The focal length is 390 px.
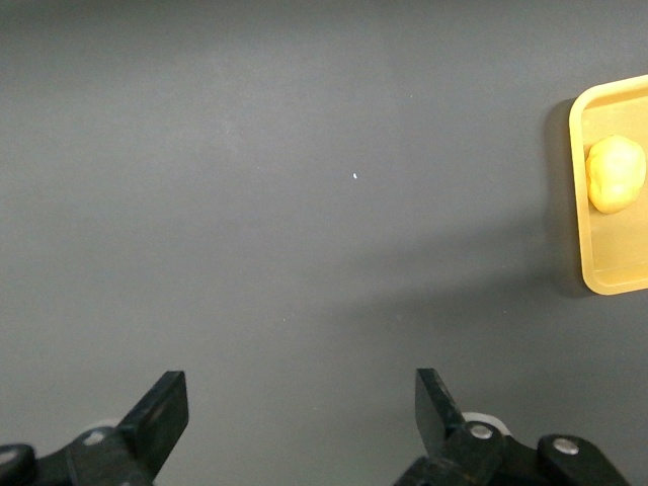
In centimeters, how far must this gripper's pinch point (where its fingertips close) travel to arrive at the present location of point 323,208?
37.0

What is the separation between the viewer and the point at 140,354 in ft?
1.835

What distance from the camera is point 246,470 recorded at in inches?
23.14

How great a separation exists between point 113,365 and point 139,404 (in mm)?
518

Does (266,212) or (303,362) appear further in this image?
(303,362)

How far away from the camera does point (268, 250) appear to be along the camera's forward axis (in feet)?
1.733

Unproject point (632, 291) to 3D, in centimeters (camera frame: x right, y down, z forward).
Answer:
(41.2, 5.9, 52.5)

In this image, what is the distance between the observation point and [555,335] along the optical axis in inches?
21.23

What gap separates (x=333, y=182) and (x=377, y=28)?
0.194m

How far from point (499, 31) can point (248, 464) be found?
0.684 m

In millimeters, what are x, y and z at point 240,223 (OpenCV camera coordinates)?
(-115, -32, 523)

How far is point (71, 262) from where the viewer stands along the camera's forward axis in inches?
21.17

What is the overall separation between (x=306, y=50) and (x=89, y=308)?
0.457 metres

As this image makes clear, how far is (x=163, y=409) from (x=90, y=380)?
546 mm

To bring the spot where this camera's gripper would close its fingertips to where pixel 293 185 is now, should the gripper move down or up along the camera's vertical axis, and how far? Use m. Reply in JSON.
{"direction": "up", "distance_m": 0.142}

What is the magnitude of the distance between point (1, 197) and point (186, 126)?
27.4cm

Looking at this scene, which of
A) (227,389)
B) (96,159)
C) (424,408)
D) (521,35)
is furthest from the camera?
(227,389)

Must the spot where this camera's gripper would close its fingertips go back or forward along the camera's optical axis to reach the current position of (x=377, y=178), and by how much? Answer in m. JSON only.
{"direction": "forward", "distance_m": 0.344}

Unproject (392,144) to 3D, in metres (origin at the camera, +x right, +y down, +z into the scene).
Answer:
(0.083, -0.131, 0.500)

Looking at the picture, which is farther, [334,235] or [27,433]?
[27,433]

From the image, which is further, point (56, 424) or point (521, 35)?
point (56, 424)

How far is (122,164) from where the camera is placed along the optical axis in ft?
1.681

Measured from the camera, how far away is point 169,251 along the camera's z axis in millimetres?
532

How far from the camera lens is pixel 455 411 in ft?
0.388

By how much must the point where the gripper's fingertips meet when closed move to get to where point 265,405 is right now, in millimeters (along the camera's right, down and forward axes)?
(-79, 168, 404)

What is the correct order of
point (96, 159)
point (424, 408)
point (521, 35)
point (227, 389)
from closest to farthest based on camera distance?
point (424, 408) → point (521, 35) → point (96, 159) → point (227, 389)

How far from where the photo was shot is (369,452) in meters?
0.578
